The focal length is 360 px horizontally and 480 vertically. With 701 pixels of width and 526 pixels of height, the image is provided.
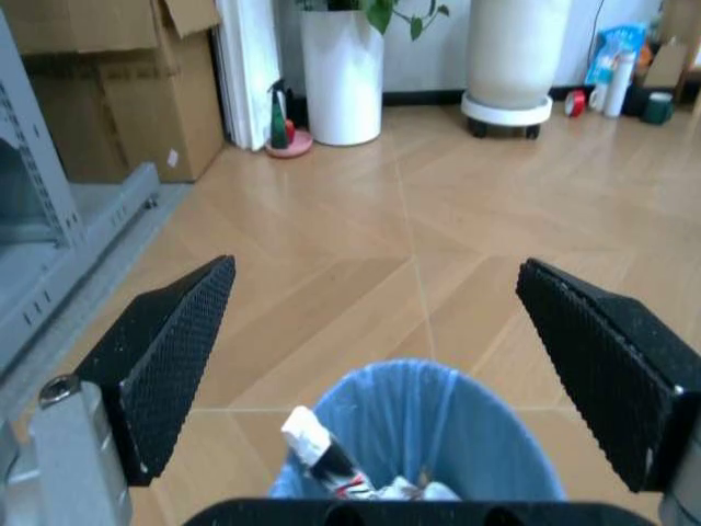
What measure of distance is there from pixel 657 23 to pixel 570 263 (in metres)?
1.57

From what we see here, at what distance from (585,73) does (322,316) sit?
6.490 feet

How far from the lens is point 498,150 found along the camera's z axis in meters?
1.50

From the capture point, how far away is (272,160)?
4.936ft

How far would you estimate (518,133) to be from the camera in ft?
5.41

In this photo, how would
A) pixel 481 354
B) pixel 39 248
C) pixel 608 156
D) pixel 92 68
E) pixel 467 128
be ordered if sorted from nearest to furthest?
pixel 481 354 < pixel 39 248 < pixel 92 68 < pixel 608 156 < pixel 467 128

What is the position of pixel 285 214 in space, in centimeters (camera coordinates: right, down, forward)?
(-20.6, -12.6, 117.8)

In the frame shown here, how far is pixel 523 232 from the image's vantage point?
3.478 ft

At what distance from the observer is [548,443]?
602 millimetres

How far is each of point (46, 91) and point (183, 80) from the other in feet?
1.56

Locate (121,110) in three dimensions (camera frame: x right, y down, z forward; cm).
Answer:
(-81.7, -41.9, 126.6)

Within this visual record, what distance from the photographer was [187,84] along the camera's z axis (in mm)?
1316

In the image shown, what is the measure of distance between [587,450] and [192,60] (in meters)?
1.49

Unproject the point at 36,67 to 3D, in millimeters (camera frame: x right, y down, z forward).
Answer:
(-1074, -512, 1214)

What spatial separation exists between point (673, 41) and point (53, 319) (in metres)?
2.52

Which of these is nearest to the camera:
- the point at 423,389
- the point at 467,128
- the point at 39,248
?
the point at 423,389

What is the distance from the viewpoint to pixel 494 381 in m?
0.69

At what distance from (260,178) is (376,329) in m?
0.81

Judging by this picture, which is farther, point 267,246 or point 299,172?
point 299,172

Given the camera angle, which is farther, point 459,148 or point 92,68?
point 459,148

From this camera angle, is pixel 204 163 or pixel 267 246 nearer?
pixel 267 246

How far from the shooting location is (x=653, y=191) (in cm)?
121.8

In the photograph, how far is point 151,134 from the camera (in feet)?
4.27
